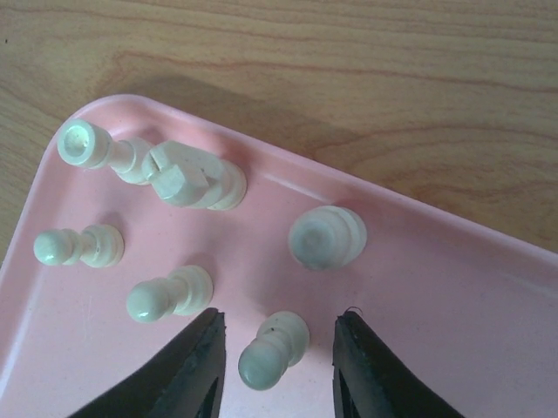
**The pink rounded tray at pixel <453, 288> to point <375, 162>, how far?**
4.3 centimetres

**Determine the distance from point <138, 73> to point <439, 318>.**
13.5 centimetres

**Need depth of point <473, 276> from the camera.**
9.3 centimetres

